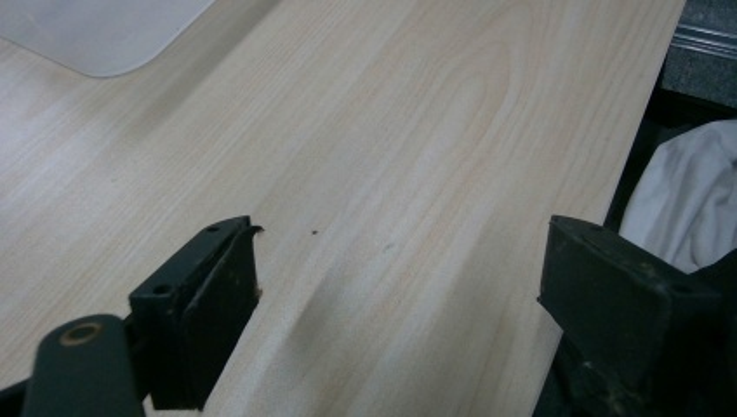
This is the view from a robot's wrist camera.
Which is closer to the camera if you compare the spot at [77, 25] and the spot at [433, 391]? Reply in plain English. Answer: The spot at [433, 391] is closer to the camera.
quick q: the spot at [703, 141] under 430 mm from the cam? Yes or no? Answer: Yes
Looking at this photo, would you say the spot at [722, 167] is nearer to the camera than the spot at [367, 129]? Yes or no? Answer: No
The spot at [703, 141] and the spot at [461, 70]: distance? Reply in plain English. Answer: Roughly 159 mm in a straight line.
